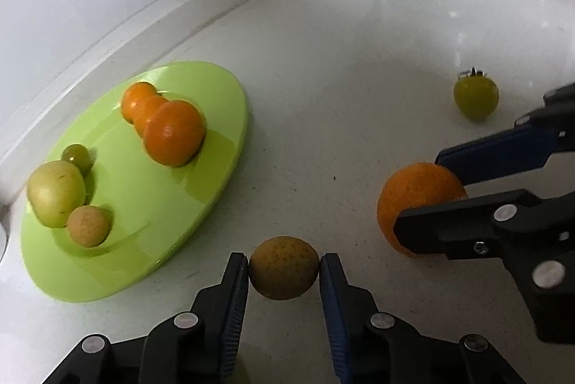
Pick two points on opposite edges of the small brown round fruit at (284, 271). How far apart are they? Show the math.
Real span ≈ 2.5 cm
Edge pixels: (284, 236), (284, 300)
Span in the image = 300 - 236 = 64 px
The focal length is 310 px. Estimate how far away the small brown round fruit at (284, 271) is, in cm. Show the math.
Depth = focal length × real span / span in the image = 310 × 2.5 / 64 = 12.1 cm
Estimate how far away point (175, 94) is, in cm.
25.0
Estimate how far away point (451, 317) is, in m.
0.115
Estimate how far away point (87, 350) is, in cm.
6.0
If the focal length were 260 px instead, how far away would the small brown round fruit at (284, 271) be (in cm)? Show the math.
Depth = focal length × real span / span in the image = 260 × 2.5 / 64 = 10.2 cm
